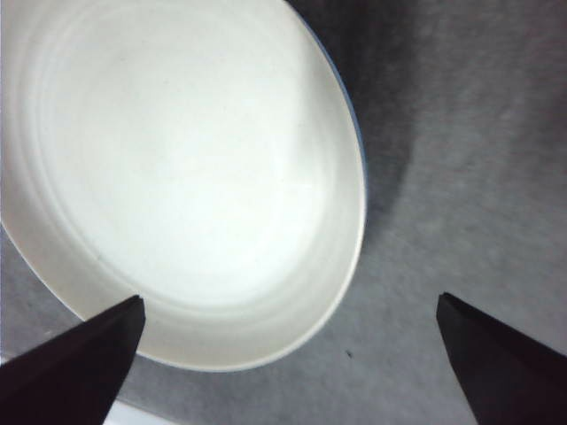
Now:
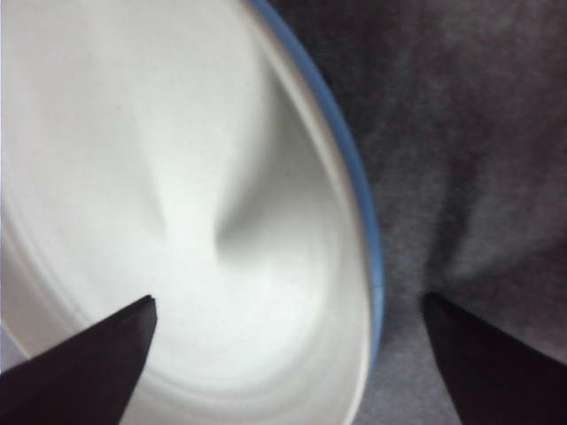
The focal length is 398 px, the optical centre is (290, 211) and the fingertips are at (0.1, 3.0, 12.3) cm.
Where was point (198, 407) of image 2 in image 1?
[215, 322]
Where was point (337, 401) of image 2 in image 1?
[333, 282]
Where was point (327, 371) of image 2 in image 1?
[325, 264]
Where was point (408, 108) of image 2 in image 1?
[374, 82]
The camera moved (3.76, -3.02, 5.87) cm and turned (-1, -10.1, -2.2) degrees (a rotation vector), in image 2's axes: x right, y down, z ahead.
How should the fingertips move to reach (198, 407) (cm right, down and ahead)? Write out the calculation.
Match in image 1: (215, 322)
Lens distortion: small
With the camera's turn undone = (215, 322) rotated by (1, 10.1, 2.2) degrees = (282, 311)
Parallax in y = 311 - 407 = -96 px
Pixels from centre = 311 - 211 = 100 px
Depth = (focal length * move down - pixels from centre * move ahead) / parallax = (398 * (-3.02) - 100 * 5.87) / (-96) = (-1201.96 - 587) / (-96) = -1788.96 / (-96) = 18.6 cm
Right of the camera = (x - centre x) * depth / focal length = (198 - 290) * 18.6 / 398 = -4.3 cm
Down from the camera = (y - centre y) * depth / focal length = (407 - 211) * 18.6 / 398 = 9.2 cm
Offset = (right, down, depth) - fingertips = (-4.3, 9.2, 18.6) - (0.1, 3.0, 12.3) = (-4.4, 6.2, 6.3) cm
Is that point where the fingertips would close? no
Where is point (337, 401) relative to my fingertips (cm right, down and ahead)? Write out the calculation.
Match in image 1: (333, 282)
Lens distortion: small
With the camera's turn undone = (333, 282) rotated by (1, 10.1, 2.2) degrees = (403, 280)
Parallax in y = 280 - 401 = -121 px
Pixels from centre = 280 - 211 = 69 px
Depth = (focal length * move down - pixels from centre * move ahead) / parallax = (398 * (-3.02) - 69 * 5.87) / (-121) = (-1201.96 - 405.03) / (-121) = -1606.99 / (-121) = 13.3 cm
Right of the camera = (x - centre x) * depth / focal length = (337 - 290) * 13.3 / 398 = 1.6 cm
Down from the camera = (y - centre y) * depth / focal length = (401 - 211) * 13.3 / 398 = 6.3 cm
Offset = (right, down, depth) - fingertips = (1.6, 6.3, 13.3) - (0.1, 3.0, 12.3) = (1.5, 3.3, 1.0) cm
Is that point where the fingertips would close? no
